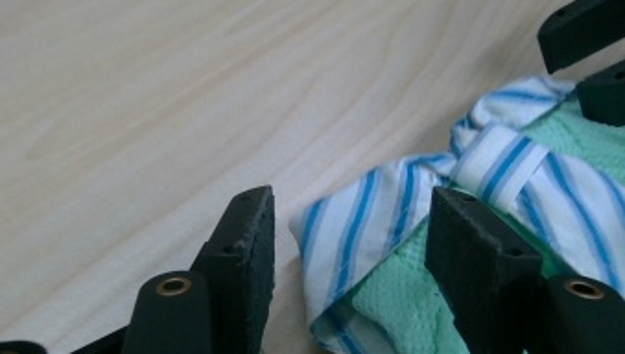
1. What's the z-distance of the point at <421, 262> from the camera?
~3.9 in.
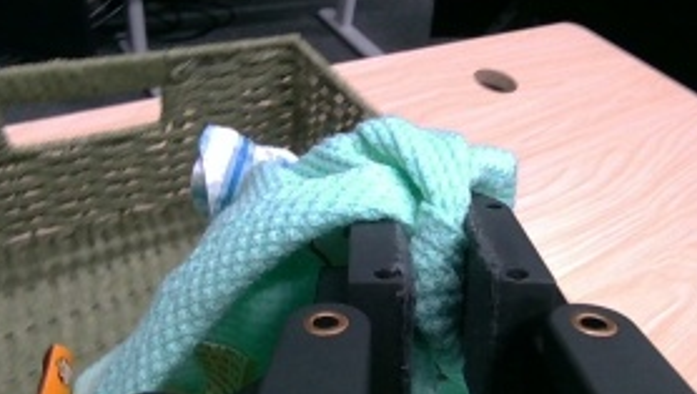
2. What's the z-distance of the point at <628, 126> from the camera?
~22.3 in.
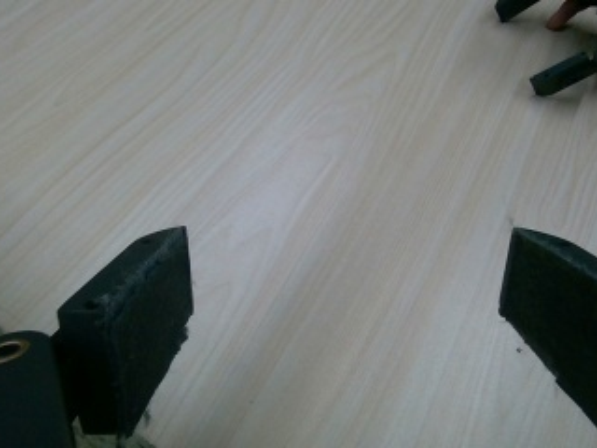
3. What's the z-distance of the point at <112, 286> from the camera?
~2.8 in.
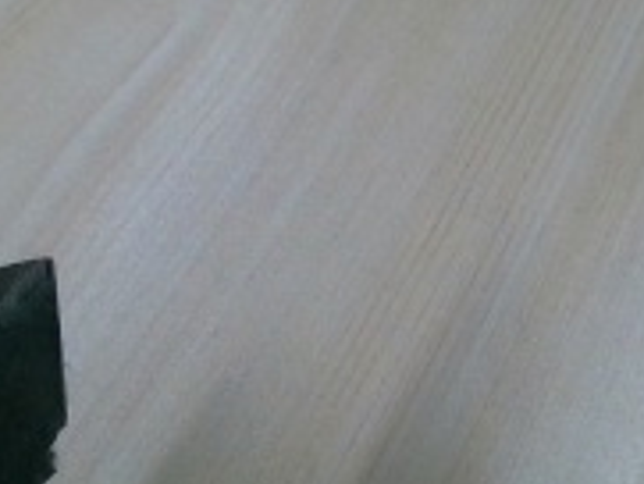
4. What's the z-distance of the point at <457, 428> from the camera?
~5.4 in.
